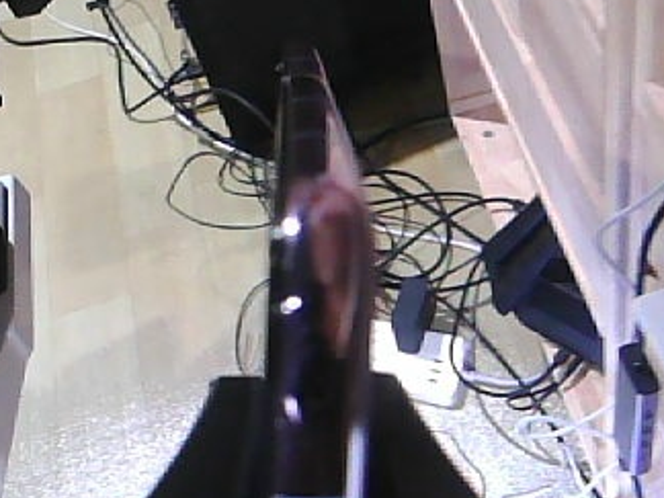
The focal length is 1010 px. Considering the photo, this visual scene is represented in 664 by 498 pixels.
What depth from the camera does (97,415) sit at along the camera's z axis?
137.3 cm

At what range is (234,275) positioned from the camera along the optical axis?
1.458 meters

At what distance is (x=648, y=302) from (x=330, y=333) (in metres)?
0.367

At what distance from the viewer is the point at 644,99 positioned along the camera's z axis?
518 mm

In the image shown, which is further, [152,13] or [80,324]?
[152,13]

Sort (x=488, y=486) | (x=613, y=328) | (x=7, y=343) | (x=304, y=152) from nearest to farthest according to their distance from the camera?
(x=304, y=152) < (x=7, y=343) < (x=613, y=328) < (x=488, y=486)

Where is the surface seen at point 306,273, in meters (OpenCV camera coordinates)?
(-0.002, 0.002, 0.094)

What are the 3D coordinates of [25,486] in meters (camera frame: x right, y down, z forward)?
(-0.400, 0.311, 1.333)

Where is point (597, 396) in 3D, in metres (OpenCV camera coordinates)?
(0.287, 0.159, 1.115)

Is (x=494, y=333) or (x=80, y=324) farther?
(x=80, y=324)

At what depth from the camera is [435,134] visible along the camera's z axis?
1.519 metres

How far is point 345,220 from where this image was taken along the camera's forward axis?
0.318 ft

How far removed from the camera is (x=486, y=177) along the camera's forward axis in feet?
4.314

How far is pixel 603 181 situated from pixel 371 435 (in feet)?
1.845

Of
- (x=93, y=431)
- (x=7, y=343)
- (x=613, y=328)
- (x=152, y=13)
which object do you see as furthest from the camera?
(x=152, y=13)

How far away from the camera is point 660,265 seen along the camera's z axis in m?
0.571

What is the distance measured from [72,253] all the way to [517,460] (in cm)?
73.9

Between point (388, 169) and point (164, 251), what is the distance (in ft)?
1.167

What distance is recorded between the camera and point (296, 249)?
9.4cm

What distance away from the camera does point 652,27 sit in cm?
47.8

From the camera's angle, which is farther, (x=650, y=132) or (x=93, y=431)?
(x=93, y=431)

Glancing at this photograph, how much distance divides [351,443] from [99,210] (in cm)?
153.9

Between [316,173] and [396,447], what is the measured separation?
27 mm
